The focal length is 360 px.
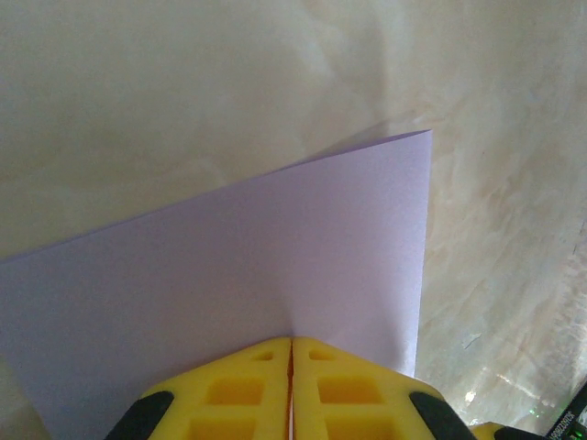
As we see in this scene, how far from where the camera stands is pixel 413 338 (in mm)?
131

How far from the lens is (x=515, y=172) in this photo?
0.141 meters

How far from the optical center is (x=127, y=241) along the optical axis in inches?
2.45

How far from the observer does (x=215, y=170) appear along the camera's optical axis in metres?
0.068

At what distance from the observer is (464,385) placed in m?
0.175

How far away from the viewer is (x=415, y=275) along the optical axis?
120mm

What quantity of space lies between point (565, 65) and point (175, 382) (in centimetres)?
17.4

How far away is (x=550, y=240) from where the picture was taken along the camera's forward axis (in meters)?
0.187

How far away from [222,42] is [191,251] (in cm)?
3.8

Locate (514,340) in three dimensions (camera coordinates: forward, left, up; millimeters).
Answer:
(199, -126, -65)

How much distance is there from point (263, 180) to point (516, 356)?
0.214 metres

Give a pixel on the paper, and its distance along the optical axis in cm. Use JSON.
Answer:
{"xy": [275, 247], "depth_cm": 8.2}

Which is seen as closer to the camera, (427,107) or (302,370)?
(302,370)

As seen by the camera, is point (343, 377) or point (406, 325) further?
point (406, 325)

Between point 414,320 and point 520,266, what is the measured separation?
8.2cm

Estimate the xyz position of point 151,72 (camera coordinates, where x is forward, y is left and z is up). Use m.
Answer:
(0.057, 0.021, 0.024)

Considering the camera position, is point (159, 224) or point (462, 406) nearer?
point (159, 224)

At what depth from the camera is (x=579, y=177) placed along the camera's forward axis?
0.185m
